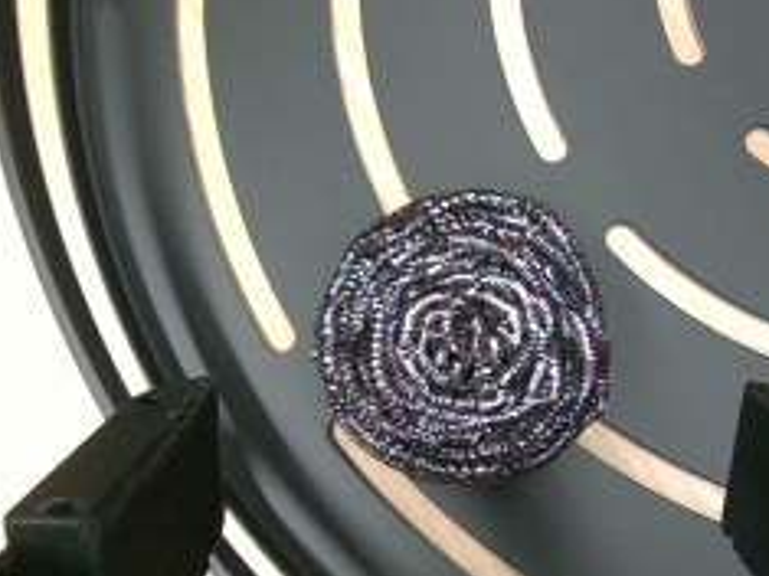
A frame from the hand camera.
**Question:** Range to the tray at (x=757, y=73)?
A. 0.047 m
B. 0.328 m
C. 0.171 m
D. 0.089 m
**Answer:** C. 0.171 m

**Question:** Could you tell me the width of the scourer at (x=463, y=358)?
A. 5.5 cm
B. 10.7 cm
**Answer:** A. 5.5 cm

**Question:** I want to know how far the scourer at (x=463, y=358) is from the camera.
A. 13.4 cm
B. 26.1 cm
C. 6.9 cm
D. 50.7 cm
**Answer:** A. 13.4 cm

